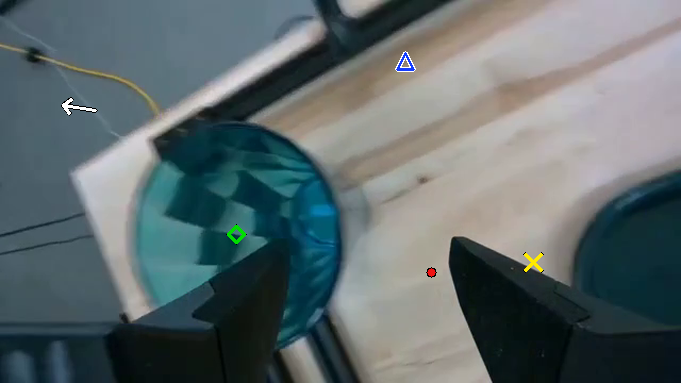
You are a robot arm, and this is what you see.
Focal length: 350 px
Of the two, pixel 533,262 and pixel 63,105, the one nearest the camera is pixel 533,262.
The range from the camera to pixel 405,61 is 266mm.
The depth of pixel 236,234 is 287mm.
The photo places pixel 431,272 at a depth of 267mm.
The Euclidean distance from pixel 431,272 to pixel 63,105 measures 1670mm.
